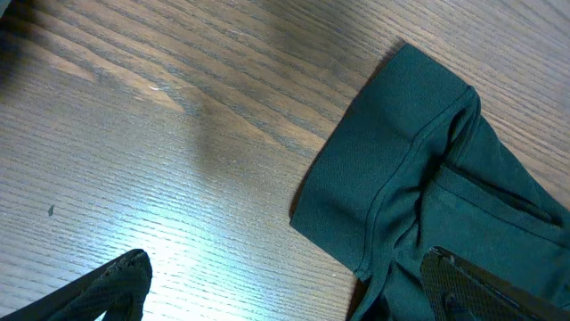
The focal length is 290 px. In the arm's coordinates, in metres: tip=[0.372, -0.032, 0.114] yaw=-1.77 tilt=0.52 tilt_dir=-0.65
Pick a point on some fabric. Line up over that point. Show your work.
Fabric: at (419, 185)
Going straight down, the gripper lands at: (245, 207)
Gap right in the picture ~ 0.147 m
Gap up in the picture ~ 0.014 m
Picture right, in the arm's axes = (cos(yaw), sin(yaw)) = (cos(-1.77), sin(-1.77)) = (-0.198, -0.980)
Picture up, in the arm's axes = (-sin(yaw), cos(yaw)) = (0.980, -0.198)
Move = gap right * picture right + gap up * picture up = 0.147 * (-0.198, -0.980) + 0.014 * (0.980, -0.198) = (-0.015, -0.147) m
Target = tip + move = (0.372, -0.032) + (-0.015, -0.147) = (0.357, -0.179) m
Length of the move = sqrt((-0.015)**2 + (-0.147)**2) = 0.148 m
Lined up before moving (within 0.02 m)? 0.148 >= 0.02, so no
